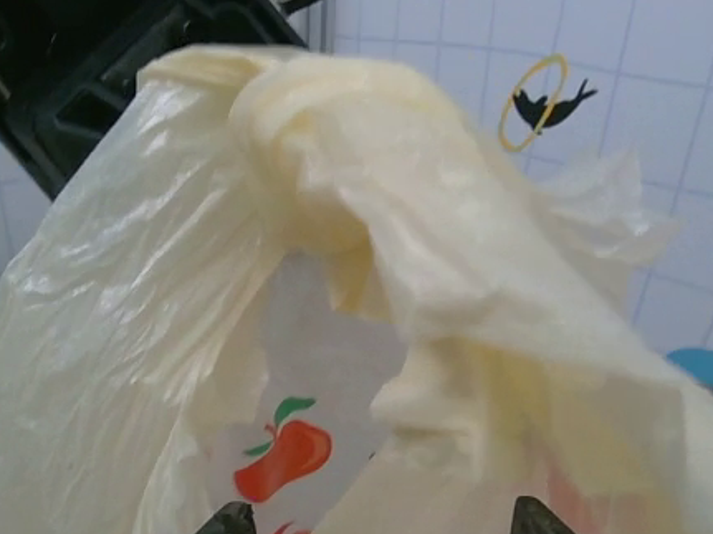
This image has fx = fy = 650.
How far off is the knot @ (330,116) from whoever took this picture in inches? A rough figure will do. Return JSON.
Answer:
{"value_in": 3}
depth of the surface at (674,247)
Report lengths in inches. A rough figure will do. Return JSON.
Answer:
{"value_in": 23}
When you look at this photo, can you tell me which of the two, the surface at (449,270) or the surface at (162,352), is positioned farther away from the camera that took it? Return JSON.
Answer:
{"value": "surface at (162,352)"}
